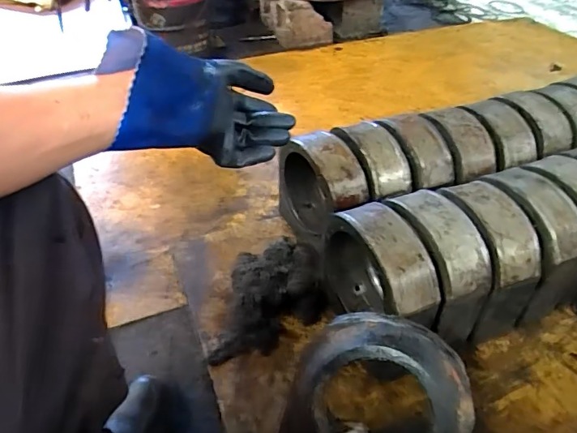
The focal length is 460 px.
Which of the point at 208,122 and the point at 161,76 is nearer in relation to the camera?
the point at 161,76

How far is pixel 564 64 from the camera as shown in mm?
1684

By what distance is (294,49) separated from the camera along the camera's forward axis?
1.878 meters

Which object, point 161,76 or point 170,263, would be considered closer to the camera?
point 161,76

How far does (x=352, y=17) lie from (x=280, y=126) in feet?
4.846

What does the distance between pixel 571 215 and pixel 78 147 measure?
73.2 centimetres

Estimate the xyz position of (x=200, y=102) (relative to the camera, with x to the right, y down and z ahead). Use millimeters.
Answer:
(-88, -114, 462)

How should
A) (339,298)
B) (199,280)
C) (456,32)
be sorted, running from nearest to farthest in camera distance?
(339,298)
(199,280)
(456,32)

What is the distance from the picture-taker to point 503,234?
28.29 inches

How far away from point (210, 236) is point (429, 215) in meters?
0.517

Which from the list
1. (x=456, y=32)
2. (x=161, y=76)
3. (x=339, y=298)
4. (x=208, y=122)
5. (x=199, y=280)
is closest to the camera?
(x=161, y=76)

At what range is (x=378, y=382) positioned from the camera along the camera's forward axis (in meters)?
0.779

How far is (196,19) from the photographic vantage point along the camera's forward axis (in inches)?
64.59

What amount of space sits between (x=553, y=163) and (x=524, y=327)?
1.026 ft

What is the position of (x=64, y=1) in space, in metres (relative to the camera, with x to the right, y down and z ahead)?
(-1.085, -1.042, 2.238)

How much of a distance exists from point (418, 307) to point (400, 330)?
107 mm

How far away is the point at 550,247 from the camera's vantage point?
745 mm

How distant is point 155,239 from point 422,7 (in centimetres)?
189.8

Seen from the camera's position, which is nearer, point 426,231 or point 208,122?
point 208,122

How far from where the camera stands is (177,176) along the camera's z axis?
1244 mm

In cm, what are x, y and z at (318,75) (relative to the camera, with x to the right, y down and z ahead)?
(11.0, -50.9, 167.4)

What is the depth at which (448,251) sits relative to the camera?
694 mm

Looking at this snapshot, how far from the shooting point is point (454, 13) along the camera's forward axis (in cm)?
219.5
